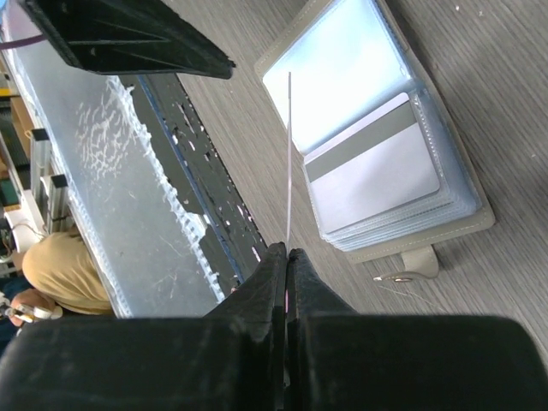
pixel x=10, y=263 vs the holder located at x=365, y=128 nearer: The holder located at x=365, y=128
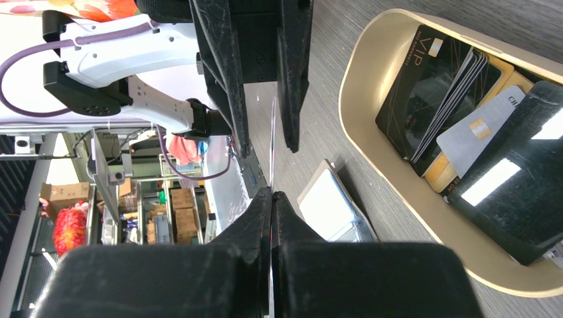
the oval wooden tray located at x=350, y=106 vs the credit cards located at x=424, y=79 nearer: The credit cards
